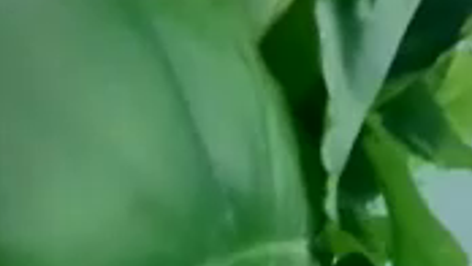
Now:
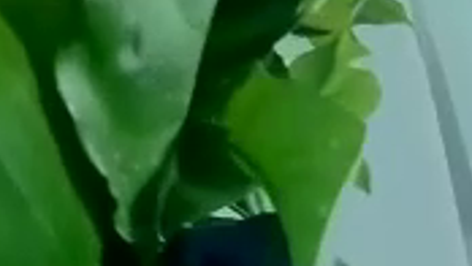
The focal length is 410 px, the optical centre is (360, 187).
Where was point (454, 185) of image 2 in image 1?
out of view
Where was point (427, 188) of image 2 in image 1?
out of view
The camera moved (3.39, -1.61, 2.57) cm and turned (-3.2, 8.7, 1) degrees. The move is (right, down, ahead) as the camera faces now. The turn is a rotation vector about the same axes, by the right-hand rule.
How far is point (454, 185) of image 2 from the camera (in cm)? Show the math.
Match in image 1: out of view, so can't triangulate
Depth by eye ≈ 72.6 cm
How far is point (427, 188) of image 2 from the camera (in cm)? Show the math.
Match in image 1: out of view, so can't triangulate
Depth by eye ≈ 70.7 cm
